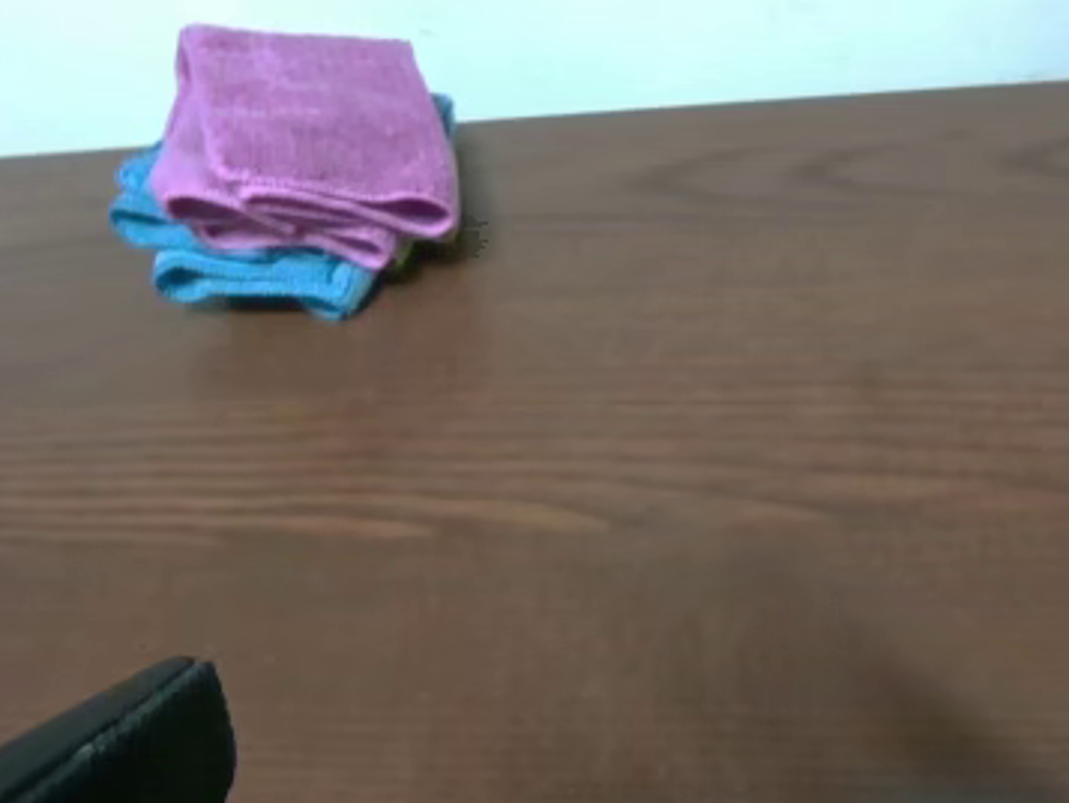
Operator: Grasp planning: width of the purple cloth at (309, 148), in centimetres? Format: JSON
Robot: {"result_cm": 12.1}
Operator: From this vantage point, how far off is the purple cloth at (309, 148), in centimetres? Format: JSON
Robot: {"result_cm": 40.8}
